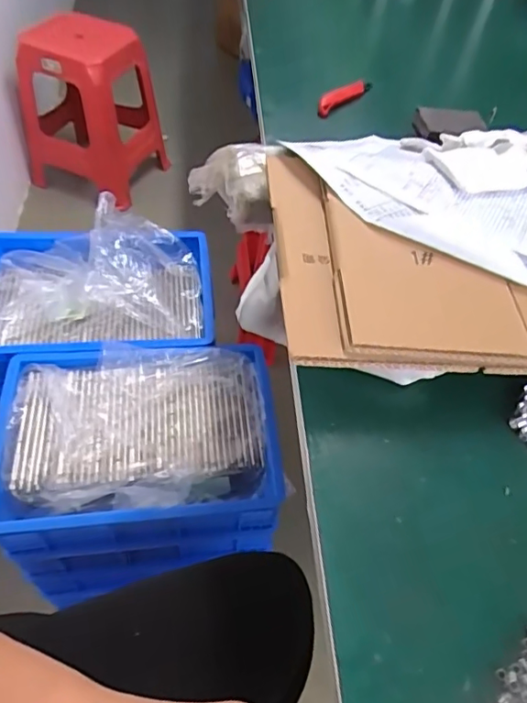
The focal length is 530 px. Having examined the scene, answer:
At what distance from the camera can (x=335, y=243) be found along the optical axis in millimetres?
497

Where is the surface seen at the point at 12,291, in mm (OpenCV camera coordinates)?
(-447, -104, 987)

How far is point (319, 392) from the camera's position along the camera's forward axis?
1.478 ft

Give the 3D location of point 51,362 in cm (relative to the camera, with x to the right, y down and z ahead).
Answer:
(-34.9, 2.0, 90.3)

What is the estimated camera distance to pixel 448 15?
1640mm

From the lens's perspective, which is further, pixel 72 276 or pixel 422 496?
pixel 72 276

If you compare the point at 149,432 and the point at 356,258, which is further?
the point at 149,432

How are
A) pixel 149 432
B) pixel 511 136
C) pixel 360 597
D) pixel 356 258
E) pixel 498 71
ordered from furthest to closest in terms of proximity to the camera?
1. pixel 498 71
2. pixel 149 432
3. pixel 511 136
4. pixel 356 258
5. pixel 360 597

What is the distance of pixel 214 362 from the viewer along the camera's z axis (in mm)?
893

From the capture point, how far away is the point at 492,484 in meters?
0.42

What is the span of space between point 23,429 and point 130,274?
0.31m

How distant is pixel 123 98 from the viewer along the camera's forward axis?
5.958 ft

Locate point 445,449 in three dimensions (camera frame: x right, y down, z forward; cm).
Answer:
(15.7, 8.5, 44.3)

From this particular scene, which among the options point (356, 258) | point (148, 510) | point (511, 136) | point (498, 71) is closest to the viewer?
point (356, 258)

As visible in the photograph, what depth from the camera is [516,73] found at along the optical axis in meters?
1.38

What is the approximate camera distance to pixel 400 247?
0.50 m

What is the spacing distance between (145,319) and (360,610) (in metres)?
0.70

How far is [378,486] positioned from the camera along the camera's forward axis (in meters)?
0.41

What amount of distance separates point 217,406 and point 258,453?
3.82 inches

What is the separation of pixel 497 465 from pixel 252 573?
0.970 ft

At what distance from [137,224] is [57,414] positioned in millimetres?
402

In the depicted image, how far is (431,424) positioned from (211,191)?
14.83 inches

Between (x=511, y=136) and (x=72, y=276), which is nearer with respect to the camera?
(x=511, y=136)
